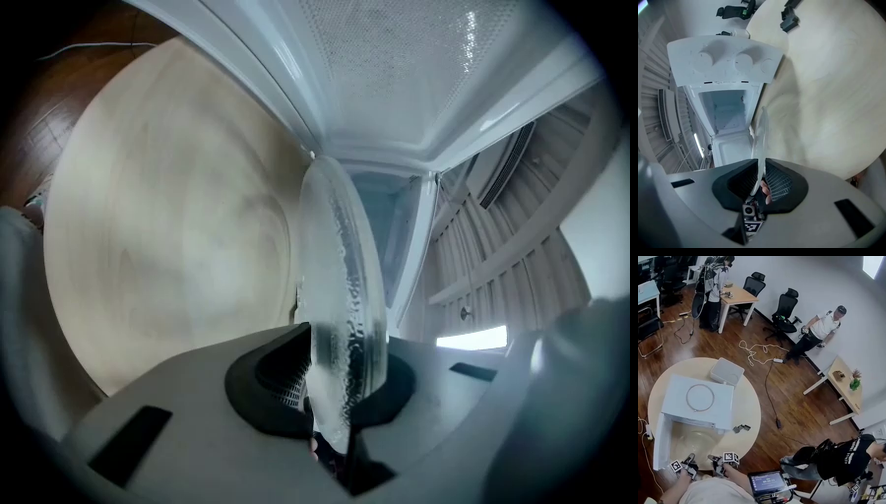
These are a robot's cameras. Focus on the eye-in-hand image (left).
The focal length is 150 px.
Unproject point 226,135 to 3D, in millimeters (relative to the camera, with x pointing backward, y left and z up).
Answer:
(-98, 74, 101)

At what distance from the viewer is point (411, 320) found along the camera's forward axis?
2.58 m

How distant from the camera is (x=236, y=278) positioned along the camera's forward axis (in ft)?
0.49

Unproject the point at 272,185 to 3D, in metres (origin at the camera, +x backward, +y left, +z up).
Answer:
(-0.180, 0.051, 0.087)

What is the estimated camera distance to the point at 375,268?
0.07 meters

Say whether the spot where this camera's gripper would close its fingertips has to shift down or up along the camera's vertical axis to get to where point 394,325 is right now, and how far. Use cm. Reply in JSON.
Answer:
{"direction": "down", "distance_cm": 11.5}

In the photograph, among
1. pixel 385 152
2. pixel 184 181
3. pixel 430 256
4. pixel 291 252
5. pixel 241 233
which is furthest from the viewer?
pixel 430 256

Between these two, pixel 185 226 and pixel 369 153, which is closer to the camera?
pixel 185 226

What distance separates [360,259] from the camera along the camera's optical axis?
0.243 feet

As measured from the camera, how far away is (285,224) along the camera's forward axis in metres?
0.23

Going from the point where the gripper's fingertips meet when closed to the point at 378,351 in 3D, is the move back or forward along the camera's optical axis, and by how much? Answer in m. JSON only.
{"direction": "back", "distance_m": 0.049}

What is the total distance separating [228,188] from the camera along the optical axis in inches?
4.67

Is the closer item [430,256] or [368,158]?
[368,158]

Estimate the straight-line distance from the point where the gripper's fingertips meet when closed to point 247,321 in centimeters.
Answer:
12.2

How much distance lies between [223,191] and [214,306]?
108mm

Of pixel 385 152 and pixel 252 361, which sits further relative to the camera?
pixel 385 152

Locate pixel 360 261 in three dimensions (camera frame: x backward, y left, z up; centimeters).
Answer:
(-7.4, -2.5, -0.5)

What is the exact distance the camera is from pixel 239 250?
0.15 meters

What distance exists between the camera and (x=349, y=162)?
24.8cm

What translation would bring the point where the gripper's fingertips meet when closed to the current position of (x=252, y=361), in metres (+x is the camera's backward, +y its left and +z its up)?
(0.051, 0.036, 0.001)

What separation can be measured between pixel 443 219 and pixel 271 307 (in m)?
4.20

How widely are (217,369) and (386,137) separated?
0.875 ft

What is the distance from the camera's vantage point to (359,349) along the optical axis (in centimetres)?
6.6

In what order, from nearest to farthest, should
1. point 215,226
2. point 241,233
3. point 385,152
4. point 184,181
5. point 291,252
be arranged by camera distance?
1. point 184,181
2. point 215,226
3. point 241,233
4. point 385,152
5. point 291,252

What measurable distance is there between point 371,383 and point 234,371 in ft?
0.22

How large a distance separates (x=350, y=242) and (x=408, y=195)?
35.4 cm

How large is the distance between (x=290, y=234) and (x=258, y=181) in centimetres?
12.0
